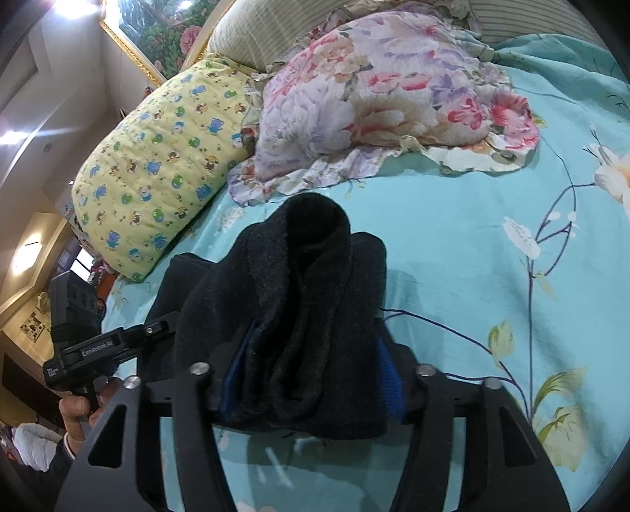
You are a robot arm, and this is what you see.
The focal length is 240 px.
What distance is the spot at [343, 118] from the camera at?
247 millimeters.
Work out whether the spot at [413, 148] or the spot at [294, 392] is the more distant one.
The spot at [413, 148].
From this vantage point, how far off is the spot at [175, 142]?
391 millimeters.
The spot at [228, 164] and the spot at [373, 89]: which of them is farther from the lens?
The spot at [228, 164].
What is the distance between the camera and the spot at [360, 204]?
230 millimeters.
